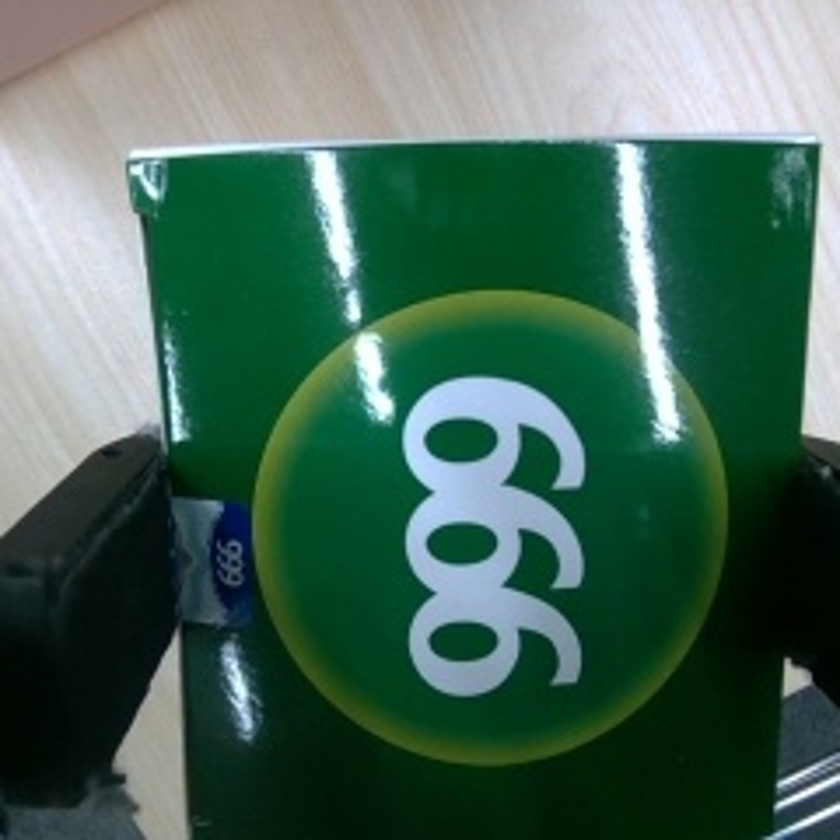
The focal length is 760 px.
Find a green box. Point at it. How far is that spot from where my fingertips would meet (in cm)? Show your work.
Where the fingertips would meet: pixel (465, 464), depth ~ 11.2 cm
Green box: pixel (481, 327), depth ~ 7.9 cm
Ahead = object depth - fingertip depth = 7.9 - 11.2 = -3.3 cm
Right of the fingertips ~ -0.1 cm
Down from the fingertips ~ -1.6 cm
Straight-line distance = sqrt(ahead**2 + right**2 + down**2) = sqrt((-3.3)**2 + (-0.1)**2 + (-1.6)**2) = 3.7 cm
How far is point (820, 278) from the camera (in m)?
0.251
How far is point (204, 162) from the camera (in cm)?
7.8
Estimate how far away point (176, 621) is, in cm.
9.0
